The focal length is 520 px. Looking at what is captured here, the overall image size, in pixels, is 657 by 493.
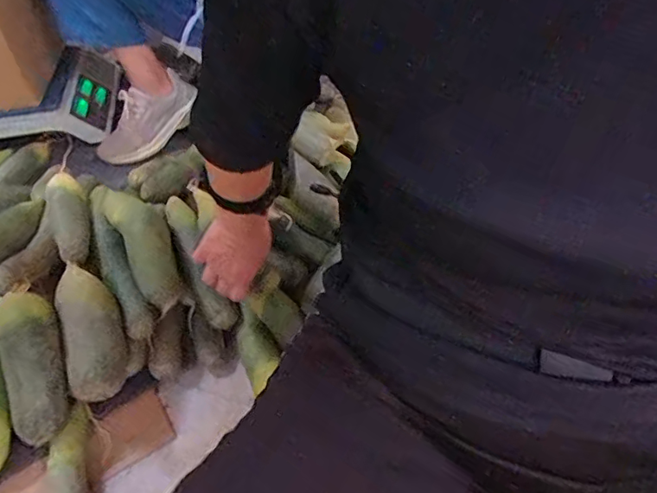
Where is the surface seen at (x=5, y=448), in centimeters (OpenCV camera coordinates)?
(-42.2, 26.4, 69.3)

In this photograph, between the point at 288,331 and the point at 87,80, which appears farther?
the point at 87,80

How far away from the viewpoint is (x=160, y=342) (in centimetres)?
75.7

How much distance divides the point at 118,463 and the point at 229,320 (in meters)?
0.235

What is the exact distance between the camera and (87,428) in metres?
0.690

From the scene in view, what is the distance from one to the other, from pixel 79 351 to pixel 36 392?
0.064 metres

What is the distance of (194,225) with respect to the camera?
2.611ft

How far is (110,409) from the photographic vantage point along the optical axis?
2.368ft

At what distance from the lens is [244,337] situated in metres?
0.756

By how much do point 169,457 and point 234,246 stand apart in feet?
0.999

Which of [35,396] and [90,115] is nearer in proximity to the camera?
[35,396]

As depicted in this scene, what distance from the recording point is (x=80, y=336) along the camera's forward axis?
678 millimetres

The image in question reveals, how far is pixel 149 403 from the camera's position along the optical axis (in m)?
0.761

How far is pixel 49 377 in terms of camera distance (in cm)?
66.0

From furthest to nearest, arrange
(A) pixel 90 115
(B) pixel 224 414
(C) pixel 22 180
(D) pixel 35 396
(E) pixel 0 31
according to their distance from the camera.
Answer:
(E) pixel 0 31 > (A) pixel 90 115 > (C) pixel 22 180 > (B) pixel 224 414 > (D) pixel 35 396

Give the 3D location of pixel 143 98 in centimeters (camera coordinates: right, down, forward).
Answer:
(-37.3, -29.9, 106.1)

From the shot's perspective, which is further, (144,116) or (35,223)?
(144,116)

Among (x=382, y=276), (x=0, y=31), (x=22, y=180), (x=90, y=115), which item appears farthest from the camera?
(x=0, y=31)

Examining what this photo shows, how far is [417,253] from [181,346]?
0.539 metres

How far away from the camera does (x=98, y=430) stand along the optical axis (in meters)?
0.699

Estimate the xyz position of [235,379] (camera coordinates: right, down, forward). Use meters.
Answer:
(-0.137, 0.197, 0.777)

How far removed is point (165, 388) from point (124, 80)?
2.761 ft

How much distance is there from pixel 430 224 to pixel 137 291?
20.93 inches
